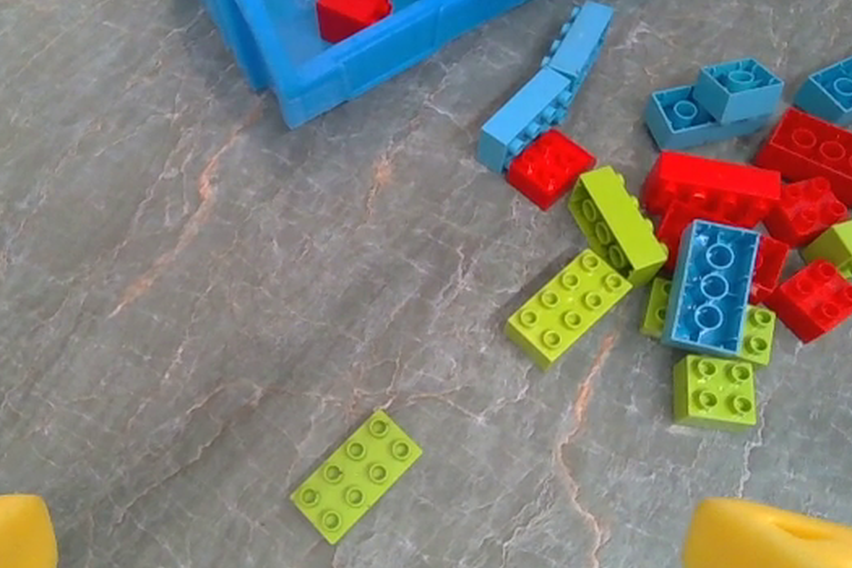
How much reach is still needed along the approach axis to get level with the yellow-green lego located at (361, 471) in cm? Tell me briefly.
17.8cm forward.
how far ahead of the gripper tips is the green brick located at (611, 216) along its axis
Use cm. Tell me briefly.
Estimated 26.0cm.
How far off are the gripper fingertips from the long blue brick located at (841, 93) in cm? Tell me briefly.
43.1cm in a straight line.
hmm, the green brick located at (611, 216)... left of my hand or right? Tell me briefly.
Right, no doubt.
What lateral correction lines the TCP up with the yellow-green lego located at (361, 471) in cm? Answer in a sentence.
I'd say 0.3cm to the left.
